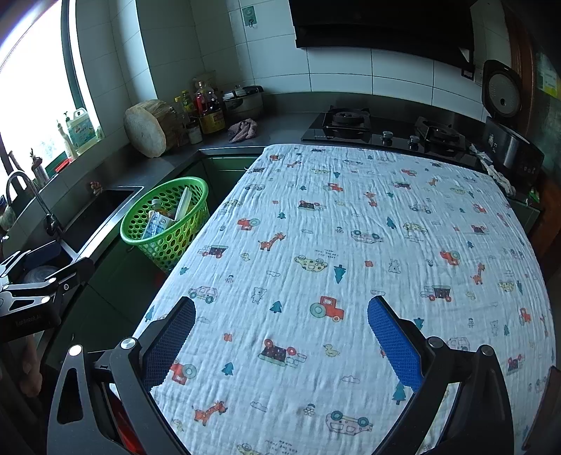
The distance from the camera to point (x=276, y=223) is 0.406 metres.
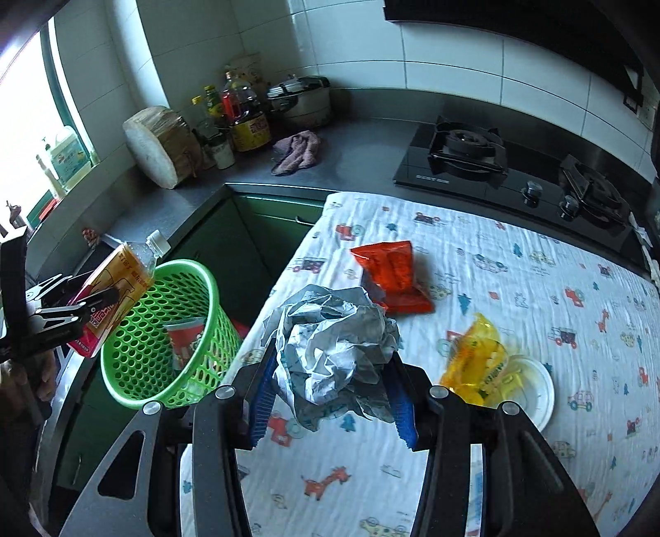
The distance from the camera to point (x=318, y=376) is 0.080 metres.
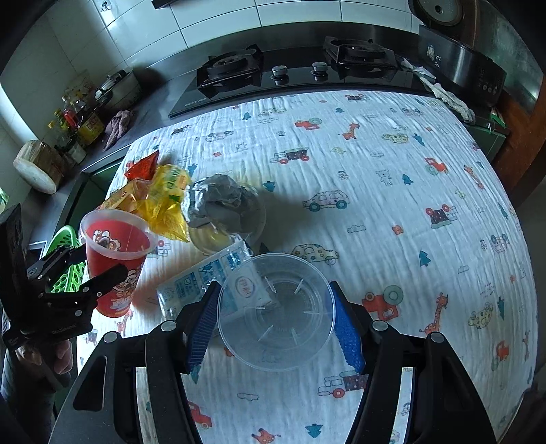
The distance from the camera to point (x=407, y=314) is 0.166 metres.
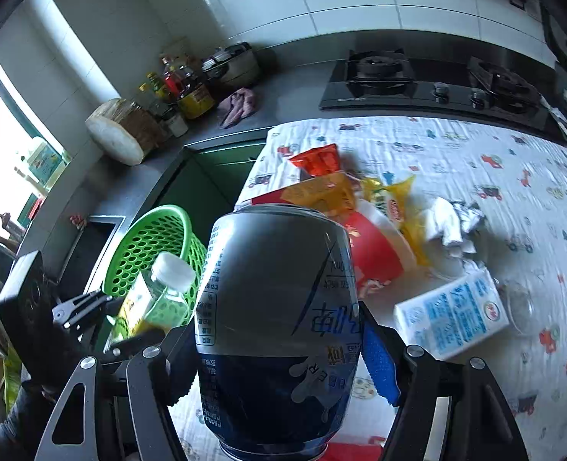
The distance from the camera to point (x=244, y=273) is 0.086 metres.
